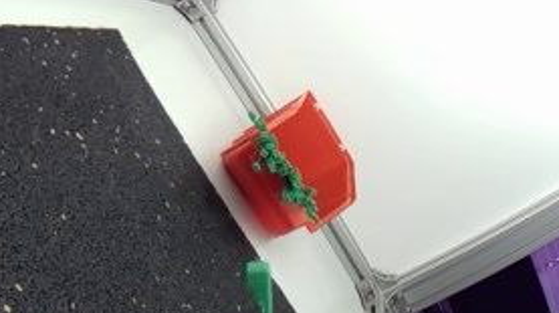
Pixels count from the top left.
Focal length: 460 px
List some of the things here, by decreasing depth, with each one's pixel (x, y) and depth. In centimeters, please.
1. red plastic container: [301, 128], 72.8 cm
2. green artificial vine: [295, 190], 46.6 cm

